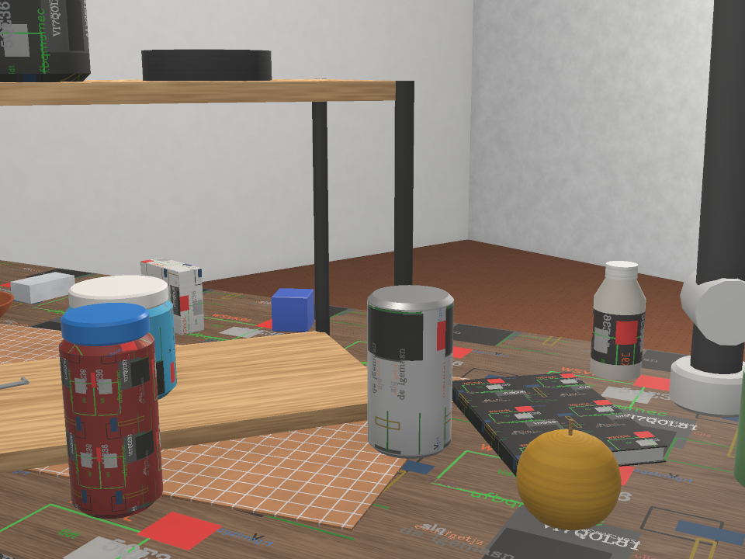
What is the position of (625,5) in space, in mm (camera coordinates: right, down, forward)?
(1115, -1204, 3969)

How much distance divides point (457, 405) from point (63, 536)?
1.152ft

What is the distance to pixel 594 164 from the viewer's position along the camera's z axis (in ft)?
13.840

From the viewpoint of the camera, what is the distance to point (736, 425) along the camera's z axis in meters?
0.755

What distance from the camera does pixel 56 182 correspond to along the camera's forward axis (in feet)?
11.399

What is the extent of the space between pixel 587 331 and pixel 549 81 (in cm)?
163.5

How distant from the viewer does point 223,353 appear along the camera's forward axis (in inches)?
35.15

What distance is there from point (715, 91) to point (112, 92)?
1.556 feet

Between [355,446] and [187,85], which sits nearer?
[187,85]

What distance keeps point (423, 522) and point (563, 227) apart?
3.951 m

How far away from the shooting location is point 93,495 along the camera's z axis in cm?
58.5

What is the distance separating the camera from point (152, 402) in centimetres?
59.4

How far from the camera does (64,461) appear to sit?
678 millimetres

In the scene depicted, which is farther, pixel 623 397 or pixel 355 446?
pixel 623 397

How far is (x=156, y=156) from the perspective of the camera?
3.715m

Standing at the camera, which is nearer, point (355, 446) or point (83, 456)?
point (83, 456)

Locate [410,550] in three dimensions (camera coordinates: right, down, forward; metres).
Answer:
(0.024, 0.168, 0.558)
